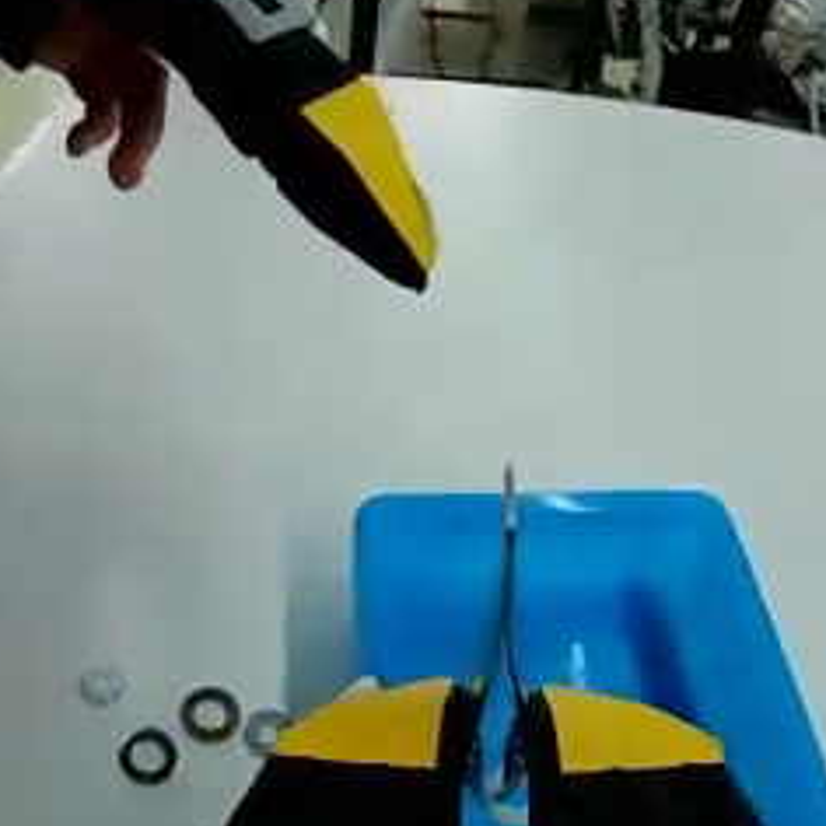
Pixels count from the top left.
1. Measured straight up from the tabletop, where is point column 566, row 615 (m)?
0.000 metres
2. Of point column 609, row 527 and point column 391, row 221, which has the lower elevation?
Point column 609, row 527
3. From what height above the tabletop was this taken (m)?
0.227 metres
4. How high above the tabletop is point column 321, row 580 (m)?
0.000 metres
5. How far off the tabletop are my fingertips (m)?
0.102 metres
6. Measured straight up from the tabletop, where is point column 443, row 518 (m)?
0.048 metres
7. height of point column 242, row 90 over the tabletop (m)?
0.167 metres
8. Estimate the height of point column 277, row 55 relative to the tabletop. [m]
0.175 metres
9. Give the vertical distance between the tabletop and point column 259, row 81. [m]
0.170 metres
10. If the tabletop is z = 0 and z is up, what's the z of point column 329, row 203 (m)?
0.148 metres
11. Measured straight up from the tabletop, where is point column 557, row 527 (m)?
0.041 metres
